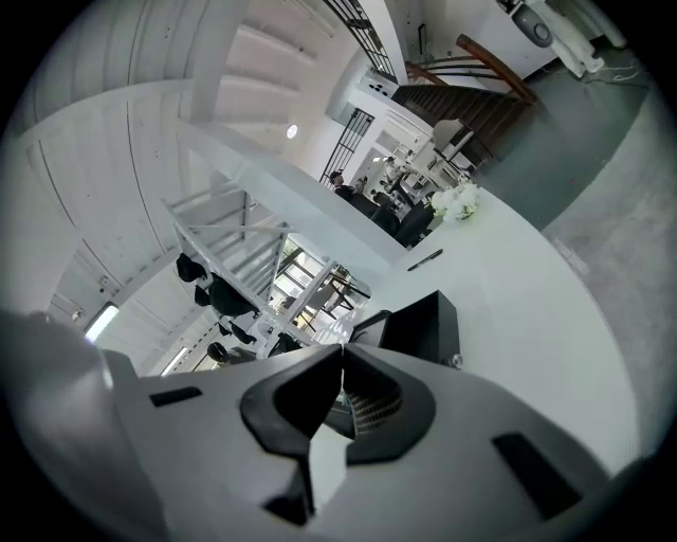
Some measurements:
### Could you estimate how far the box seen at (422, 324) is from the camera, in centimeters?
29.3

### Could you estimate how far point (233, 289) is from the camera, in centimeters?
59.7

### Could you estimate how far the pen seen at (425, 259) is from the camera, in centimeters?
46.8

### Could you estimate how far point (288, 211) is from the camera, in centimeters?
81.4

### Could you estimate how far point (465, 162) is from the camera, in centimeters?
156.9

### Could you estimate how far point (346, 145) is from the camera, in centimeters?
474.0

